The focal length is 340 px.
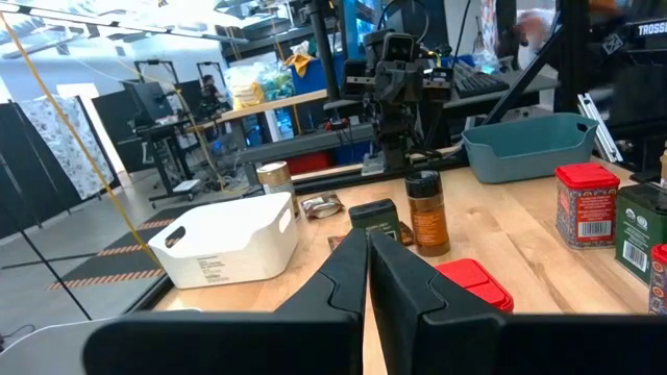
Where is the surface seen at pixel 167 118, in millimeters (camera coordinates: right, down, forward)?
(-2053, -883, 4082)

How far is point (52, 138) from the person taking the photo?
490.7cm

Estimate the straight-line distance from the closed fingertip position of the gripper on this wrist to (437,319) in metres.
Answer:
0.054

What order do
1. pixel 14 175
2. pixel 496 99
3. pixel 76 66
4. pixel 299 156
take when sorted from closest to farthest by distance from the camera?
pixel 496 99, pixel 299 156, pixel 14 175, pixel 76 66

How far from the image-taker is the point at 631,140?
686 mm

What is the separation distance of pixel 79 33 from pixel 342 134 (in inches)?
173.28

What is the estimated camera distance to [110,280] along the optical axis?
255.2cm

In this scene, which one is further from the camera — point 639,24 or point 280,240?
point 639,24

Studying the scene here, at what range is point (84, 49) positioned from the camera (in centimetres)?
466.5

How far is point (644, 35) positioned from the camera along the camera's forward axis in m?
0.621

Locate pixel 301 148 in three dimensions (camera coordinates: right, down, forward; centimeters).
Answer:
(-27.1, -33.4, 266.8)

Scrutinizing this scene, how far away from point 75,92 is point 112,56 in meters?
0.732

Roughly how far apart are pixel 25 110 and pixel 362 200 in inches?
233.44

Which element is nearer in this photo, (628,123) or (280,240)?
(280,240)

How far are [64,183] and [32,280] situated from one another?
8.468 ft

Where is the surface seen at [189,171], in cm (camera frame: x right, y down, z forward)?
(-198.8, -26.4, 455.5)

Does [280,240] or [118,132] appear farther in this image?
[118,132]

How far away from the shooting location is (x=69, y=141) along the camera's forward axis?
514.5 centimetres

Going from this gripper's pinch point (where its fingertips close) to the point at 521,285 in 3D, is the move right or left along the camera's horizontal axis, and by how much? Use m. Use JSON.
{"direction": "right", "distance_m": 0.182}

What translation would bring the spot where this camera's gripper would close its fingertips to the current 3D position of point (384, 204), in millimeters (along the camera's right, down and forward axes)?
(50, -2, 314)

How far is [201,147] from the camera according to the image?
4.755 m

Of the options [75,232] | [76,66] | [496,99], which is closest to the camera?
[496,99]

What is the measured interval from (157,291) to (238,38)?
16.872ft

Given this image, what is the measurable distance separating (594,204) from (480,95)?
96.7cm

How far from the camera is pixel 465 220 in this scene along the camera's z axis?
19.90 inches

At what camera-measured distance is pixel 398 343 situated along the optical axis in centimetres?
7.6

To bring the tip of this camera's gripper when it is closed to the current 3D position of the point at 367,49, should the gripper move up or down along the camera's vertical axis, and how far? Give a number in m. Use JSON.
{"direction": "up", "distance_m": 0.284}
